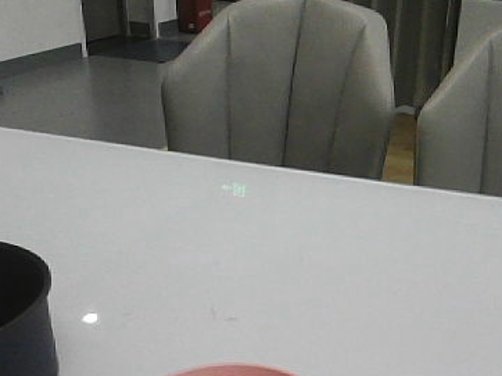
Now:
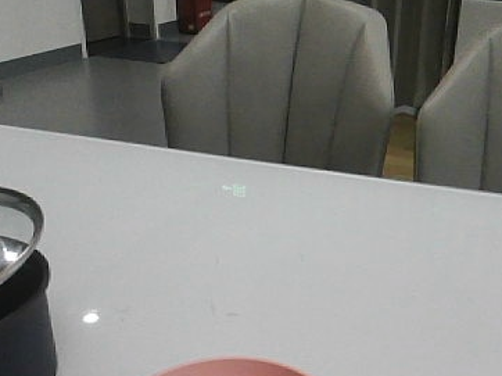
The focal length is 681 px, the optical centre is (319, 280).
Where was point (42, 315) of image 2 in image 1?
[42, 320]
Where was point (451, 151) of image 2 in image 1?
[451, 153]
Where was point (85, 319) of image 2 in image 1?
[86, 323]
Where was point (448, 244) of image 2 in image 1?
[448, 248]
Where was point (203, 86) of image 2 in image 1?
[203, 87]
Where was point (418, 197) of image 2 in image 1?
[418, 200]
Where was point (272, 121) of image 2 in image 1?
[272, 122]
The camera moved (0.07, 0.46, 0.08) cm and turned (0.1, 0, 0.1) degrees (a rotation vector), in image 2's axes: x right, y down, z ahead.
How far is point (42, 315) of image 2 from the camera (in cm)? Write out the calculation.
In image 1: (42, 320)
Lens distortion: small
Corrected for the turn = (42, 320) rotated by (-0.1, 0, -0.1) degrees = (42, 322)
Shift in y = 322 - 315 = 7 px, too small to triangulate
Depth by eye ≈ 45.9 cm
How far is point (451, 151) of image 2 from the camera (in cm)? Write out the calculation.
In image 1: (451, 153)
Lens distortion: small
Corrected for the turn = (451, 153) rotated by (-0.1, 0, -0.1) degrees = (451, 154)
Shift in y = 154 - 151 = 3 px, too small to triangulate
Depth by eye ≈ 118.0 cm
